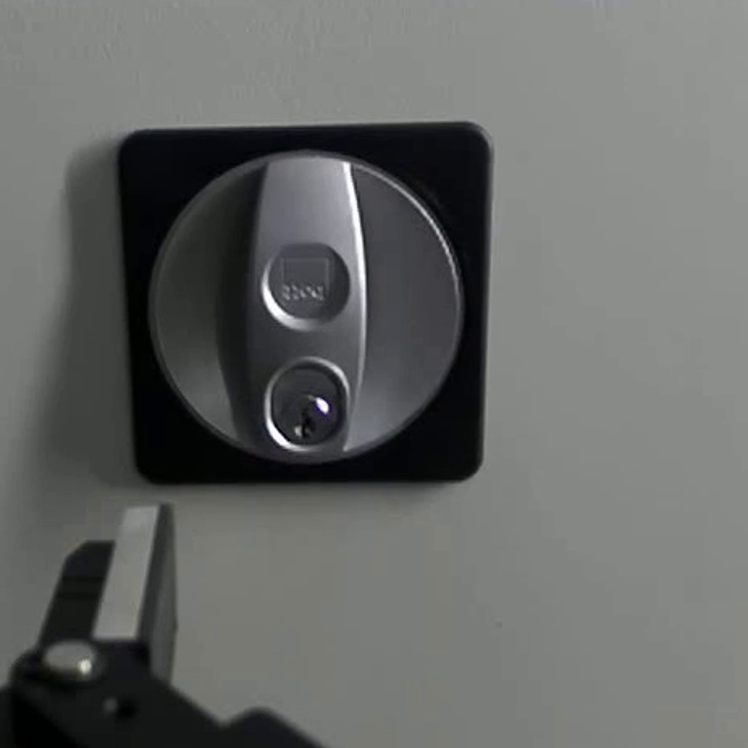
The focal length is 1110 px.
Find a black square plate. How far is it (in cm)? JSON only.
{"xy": [461, 456], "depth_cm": 29.1}
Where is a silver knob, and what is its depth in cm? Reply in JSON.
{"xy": [307, 310], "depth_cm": 27.3}
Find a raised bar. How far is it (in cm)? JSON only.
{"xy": [307, 197], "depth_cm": 27.1}
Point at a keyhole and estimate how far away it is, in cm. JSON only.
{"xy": [307, 411], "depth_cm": 27.6}
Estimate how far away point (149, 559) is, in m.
0.138
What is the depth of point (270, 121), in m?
0.281
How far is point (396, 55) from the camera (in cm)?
27.8
